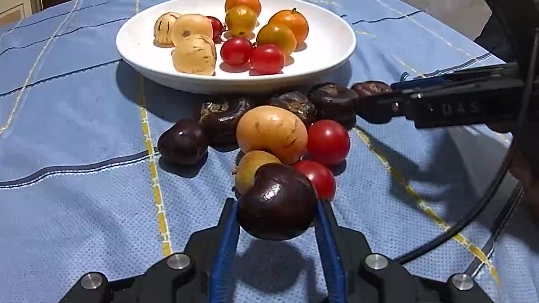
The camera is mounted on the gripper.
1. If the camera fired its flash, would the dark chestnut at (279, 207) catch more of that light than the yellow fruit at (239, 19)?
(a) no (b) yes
b
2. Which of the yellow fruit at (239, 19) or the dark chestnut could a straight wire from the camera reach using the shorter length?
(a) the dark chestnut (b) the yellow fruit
a
